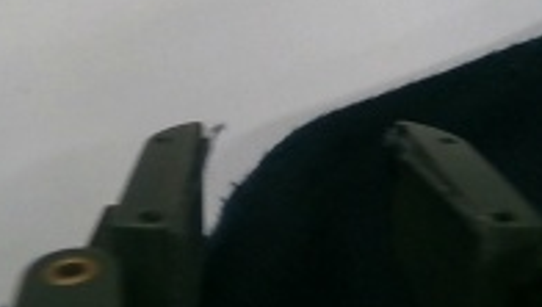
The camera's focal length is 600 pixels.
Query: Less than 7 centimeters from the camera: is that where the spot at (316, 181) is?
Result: No
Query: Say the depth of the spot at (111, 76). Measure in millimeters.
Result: 157
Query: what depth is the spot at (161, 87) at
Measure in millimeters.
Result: 157
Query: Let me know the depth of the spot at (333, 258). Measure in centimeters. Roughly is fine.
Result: 11
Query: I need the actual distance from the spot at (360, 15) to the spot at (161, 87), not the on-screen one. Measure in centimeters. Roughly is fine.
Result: 6
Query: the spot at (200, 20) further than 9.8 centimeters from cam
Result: Yes
